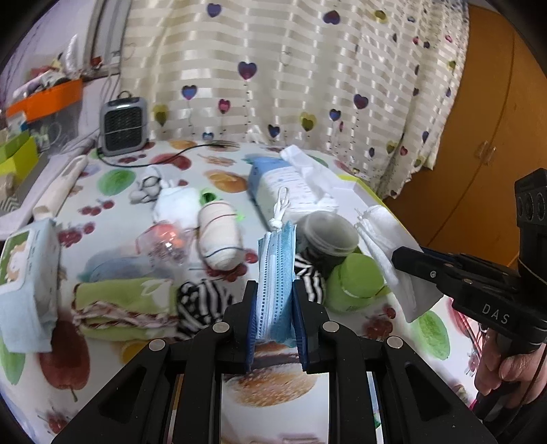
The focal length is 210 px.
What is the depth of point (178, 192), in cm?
25.3
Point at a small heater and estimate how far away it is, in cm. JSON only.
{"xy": [123, 125], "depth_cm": 33.3}
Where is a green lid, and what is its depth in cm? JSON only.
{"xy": [356, 283], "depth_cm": 19.2}
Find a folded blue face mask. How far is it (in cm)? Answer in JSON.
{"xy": [277, 260], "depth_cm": 12.5}
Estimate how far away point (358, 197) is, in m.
0.46
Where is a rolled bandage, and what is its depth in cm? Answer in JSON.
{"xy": [219, 236], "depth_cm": 21.9}
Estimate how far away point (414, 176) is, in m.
0.92
